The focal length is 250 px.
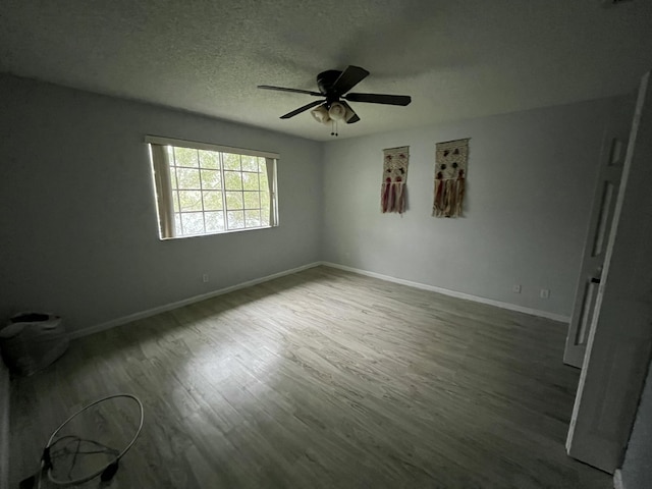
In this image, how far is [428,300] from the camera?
3555mm

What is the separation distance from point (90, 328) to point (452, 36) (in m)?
4.12

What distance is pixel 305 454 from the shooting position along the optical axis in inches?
55.6

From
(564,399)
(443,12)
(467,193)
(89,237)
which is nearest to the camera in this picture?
(443,12)

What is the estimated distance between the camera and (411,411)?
1.71 metres

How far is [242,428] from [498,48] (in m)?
3.05

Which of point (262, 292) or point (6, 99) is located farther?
point (262, 292)

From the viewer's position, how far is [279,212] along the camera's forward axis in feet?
14.4

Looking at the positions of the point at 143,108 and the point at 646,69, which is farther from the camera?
the point at 143,108

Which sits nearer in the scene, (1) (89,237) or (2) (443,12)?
(2) (443,12)

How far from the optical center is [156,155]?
291 centimetres

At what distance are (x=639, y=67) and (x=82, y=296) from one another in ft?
17.5

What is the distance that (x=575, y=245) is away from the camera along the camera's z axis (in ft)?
9.14

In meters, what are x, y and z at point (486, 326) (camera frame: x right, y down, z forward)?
(1.84, 0.94, 2.83)

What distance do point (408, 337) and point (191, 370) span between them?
2.08 metres

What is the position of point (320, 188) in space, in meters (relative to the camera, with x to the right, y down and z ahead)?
(-0.12, -1.15, 5.08)

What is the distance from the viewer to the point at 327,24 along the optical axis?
1.48 m

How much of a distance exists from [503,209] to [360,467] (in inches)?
128

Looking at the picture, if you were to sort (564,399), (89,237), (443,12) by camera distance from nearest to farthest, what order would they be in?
(443,12) → (564,399) → (89,237)

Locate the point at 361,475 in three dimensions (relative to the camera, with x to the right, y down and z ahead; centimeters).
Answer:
(19, 123, 131)

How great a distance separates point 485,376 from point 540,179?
7.82 feet

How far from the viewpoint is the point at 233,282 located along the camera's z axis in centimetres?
388

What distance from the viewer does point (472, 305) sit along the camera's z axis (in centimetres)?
340
